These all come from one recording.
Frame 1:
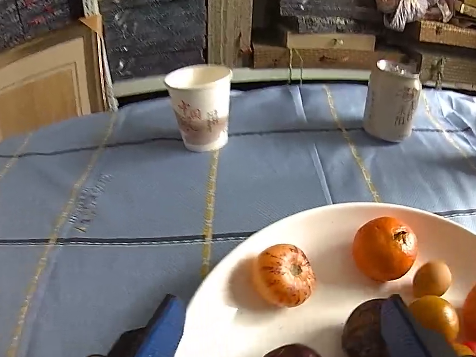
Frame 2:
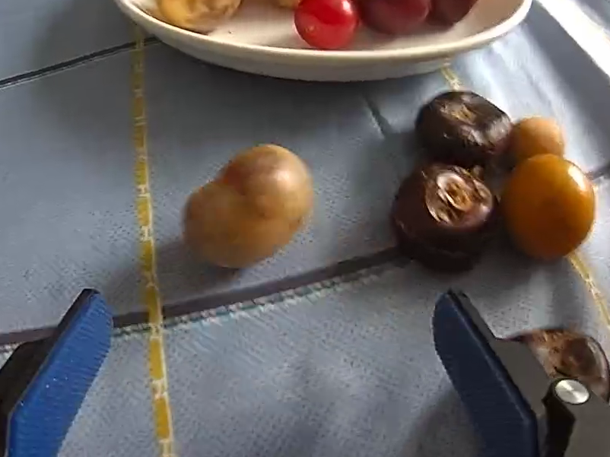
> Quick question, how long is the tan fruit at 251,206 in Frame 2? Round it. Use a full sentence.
The estimated length of the tan fruit at 251,206 in Frame 2 is 4 cm.
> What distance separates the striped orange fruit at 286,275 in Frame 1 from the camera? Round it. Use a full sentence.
Along the camera's viewing axis, the striped orange fruit at 286,275 in Frame 1 is 19 cm out.
